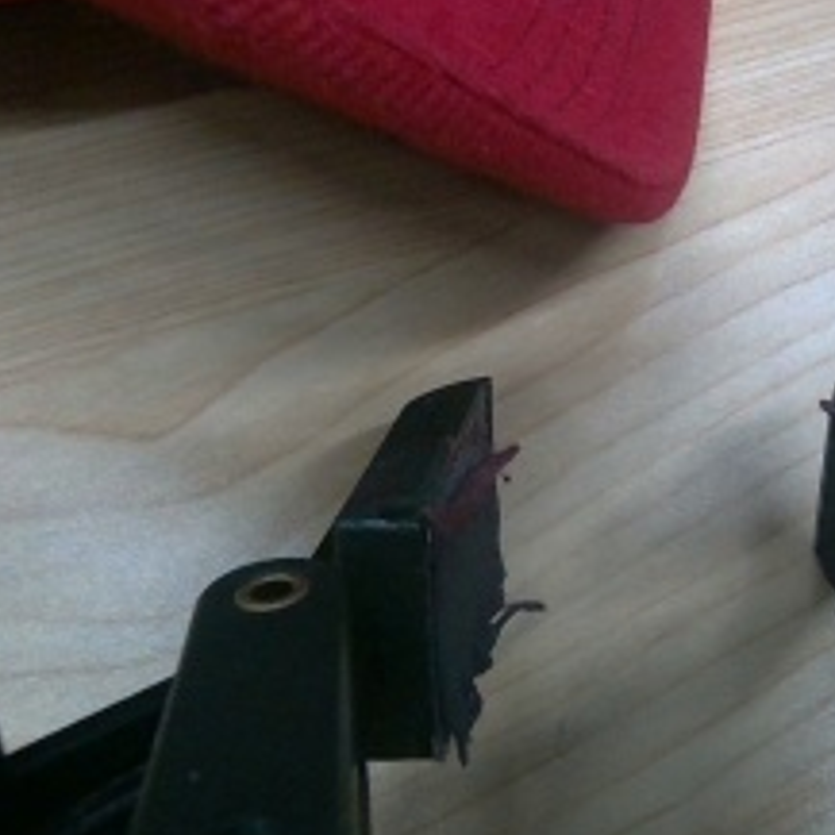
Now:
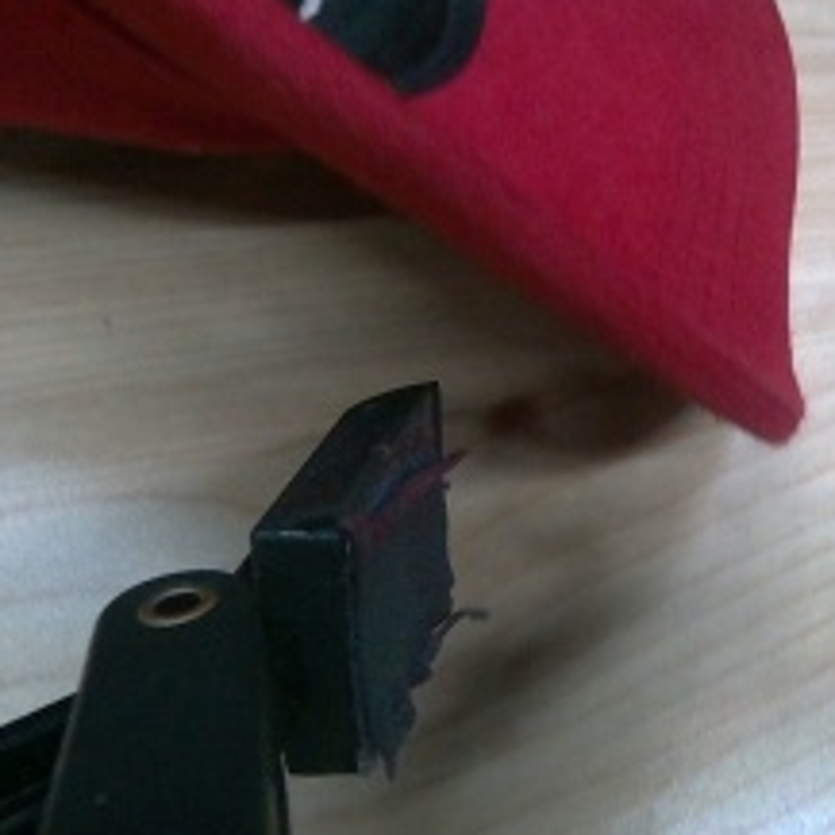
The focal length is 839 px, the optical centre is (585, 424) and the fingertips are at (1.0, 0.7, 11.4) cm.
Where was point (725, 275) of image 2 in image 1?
[611, 77]
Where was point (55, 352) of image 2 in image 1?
out of view
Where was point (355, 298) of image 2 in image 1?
[188, 183]
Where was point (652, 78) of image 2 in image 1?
out of view
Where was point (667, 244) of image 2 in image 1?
[532, 51]
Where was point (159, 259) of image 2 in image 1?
out of view
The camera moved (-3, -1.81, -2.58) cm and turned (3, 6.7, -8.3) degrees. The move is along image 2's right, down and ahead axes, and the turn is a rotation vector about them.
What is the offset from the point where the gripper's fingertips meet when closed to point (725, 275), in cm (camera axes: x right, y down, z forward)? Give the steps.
In image 1: (611, 77)
Lens distortion: small
With the camera's turn undone = (611, 77) rotated by (-3, -6.7, 8.3) degrees = (559, 128)
Disparity in x = 559 - 725 = -166 px
Pixels from centre = 559 - 585 = -26 px
Depth = (focal length * move right - pixels from centre * move ahead) / disparity = (839 * (-3) - (-26) * (-2.58)) / (-166) = (-2517 - 67.08) / (-166) = -2584.08 / (-166) = 15.6 cm
Right of the camera = (x - centre x) * depth / focal length = (725 - 585) * 15.6 / 839 = 2.6 cm
Down from the camera = (y - centre y) * depth / focal length = (275 - 424) * 15.6 / 839 = -2.8 cm
Offset = (right, down, depth) - fingertips = (2.6, -2.8, 15.6) - (1.0, 0.7, 11.4) = (1.6, -3.5, 4.2) cm
Would the fingertips close on that exact spot? no
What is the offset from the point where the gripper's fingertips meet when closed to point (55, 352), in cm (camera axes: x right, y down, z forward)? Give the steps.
In image 1: out of view, so can't triangulate
Depth ~ 13.4 cm
Right of the camera = (x - centre x) * depth / focal length = (55 - 585) * 13.4 / 839 = -8.5 cm
Down from the camera = (y - centre y) * depth / focal length = (352 - 424) * 13.4 / 839 = -1.1 cm
Offset = (right, down, depth) - fingertips = (-8.5, -1.1, 13.4) - (1.0, 0.7, 11.4) = (-9.5, -1.8, 2.0) cm
Would the fingertips close on that exact spot? no
